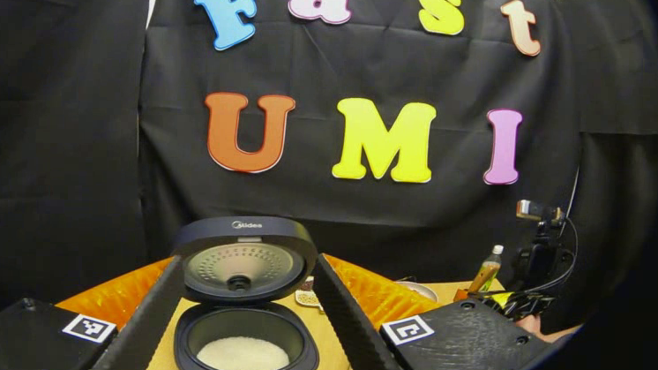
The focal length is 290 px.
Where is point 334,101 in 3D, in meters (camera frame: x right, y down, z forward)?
(0.026, -0.302, 0.880)

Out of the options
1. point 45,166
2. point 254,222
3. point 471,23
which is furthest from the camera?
point 471,23

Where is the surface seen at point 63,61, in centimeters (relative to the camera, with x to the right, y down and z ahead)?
(-79.3, -40.1, 48.1)

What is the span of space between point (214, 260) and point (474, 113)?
0.901 meters

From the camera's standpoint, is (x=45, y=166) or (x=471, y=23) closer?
(x=45, y=166)

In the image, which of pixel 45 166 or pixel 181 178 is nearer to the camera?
pixel 45 166

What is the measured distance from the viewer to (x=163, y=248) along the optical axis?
3.247ft

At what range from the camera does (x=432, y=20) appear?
2.589ft

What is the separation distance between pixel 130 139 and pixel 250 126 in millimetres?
472

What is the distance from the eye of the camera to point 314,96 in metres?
0.883

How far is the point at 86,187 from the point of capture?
2.256 feet

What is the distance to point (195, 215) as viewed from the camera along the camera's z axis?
957mm

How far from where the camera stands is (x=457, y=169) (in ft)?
2.877

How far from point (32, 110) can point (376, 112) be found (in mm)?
1088

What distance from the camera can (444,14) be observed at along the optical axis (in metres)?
0.779

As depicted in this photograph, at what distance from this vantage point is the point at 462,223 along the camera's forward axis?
893mm

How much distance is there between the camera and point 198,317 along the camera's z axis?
398 millimetres

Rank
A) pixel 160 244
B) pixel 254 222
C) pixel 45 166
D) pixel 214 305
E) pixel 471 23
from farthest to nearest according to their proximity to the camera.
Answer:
pixel 160 244 > pixel 471 23 > pixel 45 166 > pixel 214 305 > pixel 254 222

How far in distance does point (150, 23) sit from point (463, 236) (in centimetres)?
148.9

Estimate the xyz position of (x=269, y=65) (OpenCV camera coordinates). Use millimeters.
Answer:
(-191, -461, 865)

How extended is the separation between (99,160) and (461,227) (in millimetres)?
1274

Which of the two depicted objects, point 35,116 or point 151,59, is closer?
point 35,116

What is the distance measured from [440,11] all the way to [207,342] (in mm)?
1249
